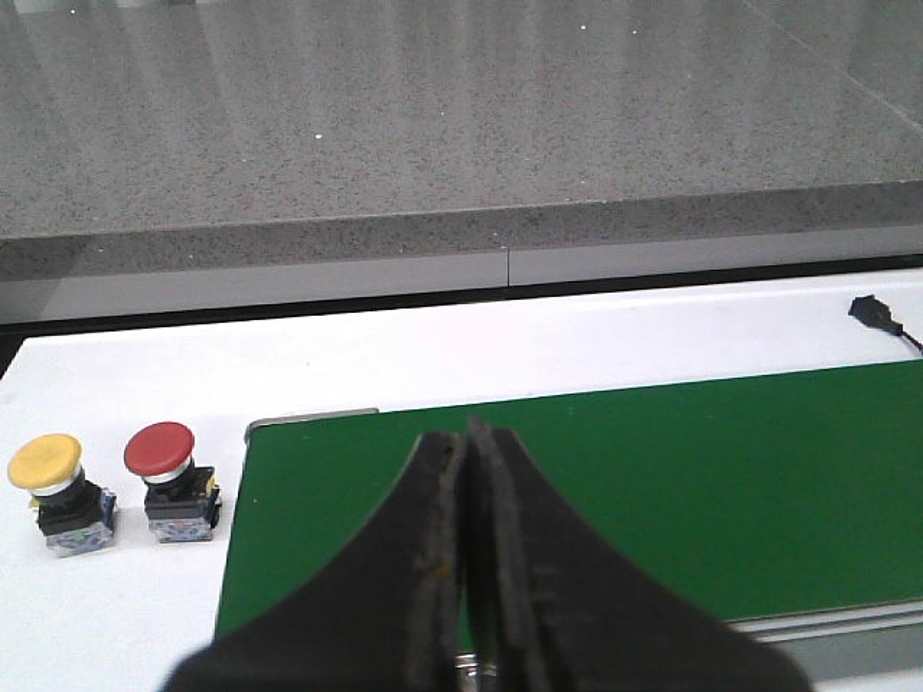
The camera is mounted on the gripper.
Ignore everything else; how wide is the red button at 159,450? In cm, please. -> 3.8 centimetres.
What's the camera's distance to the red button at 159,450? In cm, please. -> 40.9 centimetres.
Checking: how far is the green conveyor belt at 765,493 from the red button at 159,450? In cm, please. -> 33.5 centimetres.
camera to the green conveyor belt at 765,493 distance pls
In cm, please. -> 37.3 centimetres.
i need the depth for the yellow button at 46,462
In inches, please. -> 15.9 inches.
